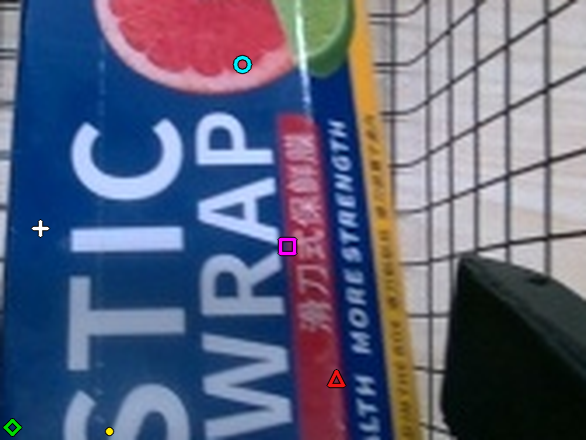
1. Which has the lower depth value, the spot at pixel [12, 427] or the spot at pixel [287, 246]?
spot at pixel [12, 427]
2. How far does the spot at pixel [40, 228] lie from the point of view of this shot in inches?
3.4
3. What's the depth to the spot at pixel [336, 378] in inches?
3.5
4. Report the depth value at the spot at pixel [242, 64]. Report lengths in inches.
4.1
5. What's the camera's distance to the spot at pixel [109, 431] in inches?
3.0
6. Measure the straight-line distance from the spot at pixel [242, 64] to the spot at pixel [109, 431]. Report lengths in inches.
2.0
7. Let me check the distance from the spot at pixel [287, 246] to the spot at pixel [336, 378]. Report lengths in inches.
0.7
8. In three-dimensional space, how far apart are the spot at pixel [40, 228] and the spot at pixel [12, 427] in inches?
0.9
